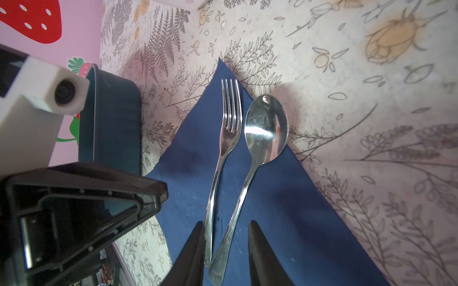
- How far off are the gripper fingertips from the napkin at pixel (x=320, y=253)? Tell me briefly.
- Close to 0.057 m.
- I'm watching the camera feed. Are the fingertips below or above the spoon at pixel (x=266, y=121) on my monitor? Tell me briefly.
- In the photo, the fingertips are below the spoon at pixel (x=266, y=121).
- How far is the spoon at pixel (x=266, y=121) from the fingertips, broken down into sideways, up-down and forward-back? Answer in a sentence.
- I'd say 0.029 m to the right, 0.048 m up and 0.043 m forward.
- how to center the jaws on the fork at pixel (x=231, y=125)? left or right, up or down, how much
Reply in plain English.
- Needs 0.006 m to the right and 0.035 m up to point at the fork at pixel (x=231, y=125).
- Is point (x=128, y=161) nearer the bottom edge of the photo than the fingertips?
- No.
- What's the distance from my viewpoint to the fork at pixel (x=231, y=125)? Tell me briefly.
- 0.140 m.
